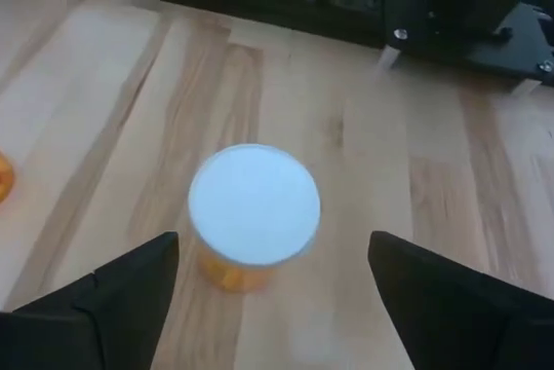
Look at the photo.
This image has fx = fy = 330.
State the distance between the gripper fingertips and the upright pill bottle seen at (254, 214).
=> 12 mm
